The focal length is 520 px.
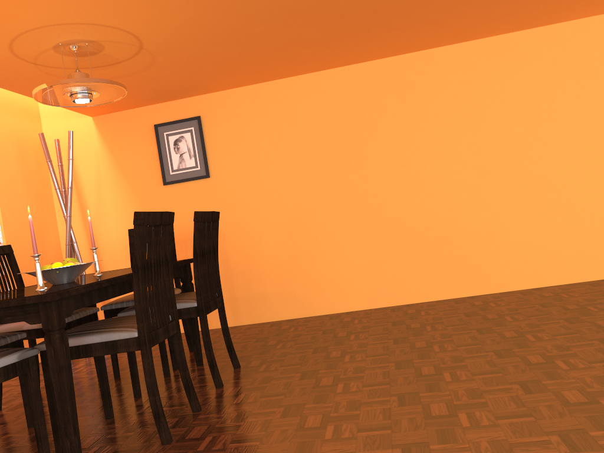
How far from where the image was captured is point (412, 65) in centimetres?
360

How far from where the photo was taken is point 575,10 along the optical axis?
3250 mm

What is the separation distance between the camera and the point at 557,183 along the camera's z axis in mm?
3477

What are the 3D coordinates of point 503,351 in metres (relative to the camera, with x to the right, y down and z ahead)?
(0.86, 0.53, 2.23)

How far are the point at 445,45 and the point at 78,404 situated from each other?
3083 millimetres

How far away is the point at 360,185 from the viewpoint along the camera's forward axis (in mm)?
3675

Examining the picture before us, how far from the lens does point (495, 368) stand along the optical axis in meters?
2.03

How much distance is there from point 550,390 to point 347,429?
2.25ft

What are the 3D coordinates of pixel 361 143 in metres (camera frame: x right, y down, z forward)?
(0.42, -0.58, 3.67)

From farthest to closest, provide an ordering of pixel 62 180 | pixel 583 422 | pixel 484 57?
pixel 62 180
pixel 484 57
pixel 583 422

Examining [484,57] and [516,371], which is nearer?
[516,371]

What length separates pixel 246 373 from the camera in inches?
98.8

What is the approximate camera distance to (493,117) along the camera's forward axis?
3.53m

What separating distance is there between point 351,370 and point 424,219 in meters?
1.61

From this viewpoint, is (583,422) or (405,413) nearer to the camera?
(583,422)

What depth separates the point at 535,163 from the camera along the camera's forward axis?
3493mm

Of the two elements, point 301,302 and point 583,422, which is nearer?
point 583,422

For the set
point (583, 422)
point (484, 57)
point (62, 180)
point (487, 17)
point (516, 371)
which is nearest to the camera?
point (583, 422)

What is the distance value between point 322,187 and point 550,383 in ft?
7.23

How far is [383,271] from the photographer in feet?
12.0

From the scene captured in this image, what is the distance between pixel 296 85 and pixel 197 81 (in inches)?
27.7

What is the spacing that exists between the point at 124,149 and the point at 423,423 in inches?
123

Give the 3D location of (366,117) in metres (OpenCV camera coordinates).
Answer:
(0.45, -0.76, 3.65)
